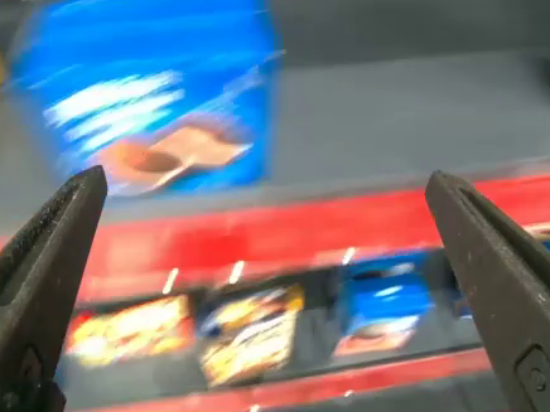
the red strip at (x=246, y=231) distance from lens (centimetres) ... 25.3
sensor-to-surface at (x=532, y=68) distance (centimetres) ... 35.0
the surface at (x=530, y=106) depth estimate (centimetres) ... 32.1
